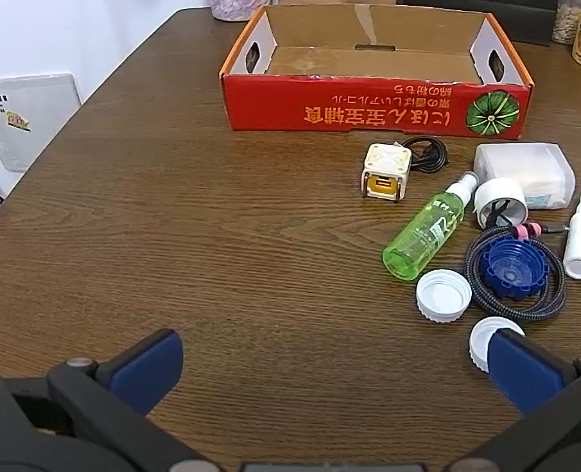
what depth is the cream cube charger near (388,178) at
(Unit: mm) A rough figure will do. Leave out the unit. 414
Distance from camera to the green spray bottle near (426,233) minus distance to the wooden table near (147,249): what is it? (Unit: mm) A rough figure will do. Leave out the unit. -55
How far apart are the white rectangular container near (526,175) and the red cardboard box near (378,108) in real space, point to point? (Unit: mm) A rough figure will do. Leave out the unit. 171
